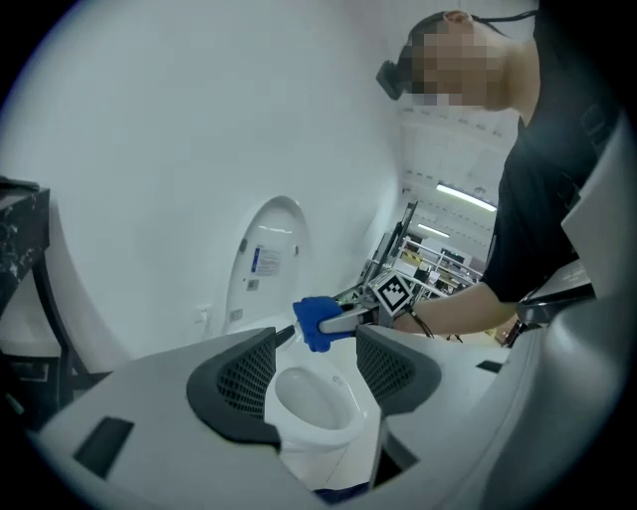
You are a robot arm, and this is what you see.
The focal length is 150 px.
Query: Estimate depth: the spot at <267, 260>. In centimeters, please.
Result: Approx. 50.2 cm
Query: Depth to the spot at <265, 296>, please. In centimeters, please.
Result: Approx. 53.1 cm
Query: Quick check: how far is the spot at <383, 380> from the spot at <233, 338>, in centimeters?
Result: Approx. 8.5 cm
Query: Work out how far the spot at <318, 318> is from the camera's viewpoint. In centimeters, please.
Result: Approx. 29.1 cm
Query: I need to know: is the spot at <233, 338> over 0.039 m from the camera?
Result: Yep
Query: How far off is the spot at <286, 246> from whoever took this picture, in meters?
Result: Approx. 0.571 m
